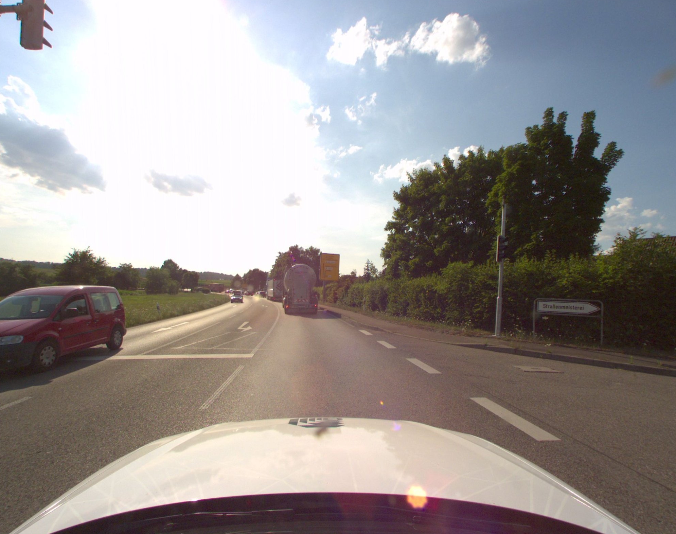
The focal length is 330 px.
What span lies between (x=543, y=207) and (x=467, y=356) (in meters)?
9.62

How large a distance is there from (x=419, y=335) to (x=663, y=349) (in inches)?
252

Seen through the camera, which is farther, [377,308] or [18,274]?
[18,274]

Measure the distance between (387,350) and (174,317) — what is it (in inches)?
704

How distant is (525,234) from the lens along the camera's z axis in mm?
15315

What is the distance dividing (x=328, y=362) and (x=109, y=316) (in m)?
6.29

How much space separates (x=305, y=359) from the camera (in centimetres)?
759

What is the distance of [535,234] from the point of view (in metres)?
14.5

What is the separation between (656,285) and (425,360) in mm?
7349

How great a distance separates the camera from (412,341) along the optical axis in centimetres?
1076

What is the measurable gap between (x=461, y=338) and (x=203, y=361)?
8196mm

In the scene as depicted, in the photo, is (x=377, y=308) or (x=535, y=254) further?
(x=377, y=308)

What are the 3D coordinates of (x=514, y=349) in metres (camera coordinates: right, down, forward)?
(4.66, 2.21, 9.08)

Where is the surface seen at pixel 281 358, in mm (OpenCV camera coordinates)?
(-1390, 2197, 7736)

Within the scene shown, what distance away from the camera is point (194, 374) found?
19.8 feet

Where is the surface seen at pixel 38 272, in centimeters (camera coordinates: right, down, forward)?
(-4833, 87, 4927)

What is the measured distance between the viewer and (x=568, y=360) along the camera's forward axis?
8278 mm

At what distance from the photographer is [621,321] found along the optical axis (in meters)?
10.1

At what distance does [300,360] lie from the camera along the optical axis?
757 centimetres

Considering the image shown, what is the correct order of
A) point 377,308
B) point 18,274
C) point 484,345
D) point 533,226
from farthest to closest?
point 18,274 → point 377,308 → point 533,226 → point 484,345

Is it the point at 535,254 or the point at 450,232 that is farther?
the point at 450,232

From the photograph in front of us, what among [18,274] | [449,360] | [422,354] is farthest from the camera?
[18,274]

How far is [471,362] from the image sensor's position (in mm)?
7656
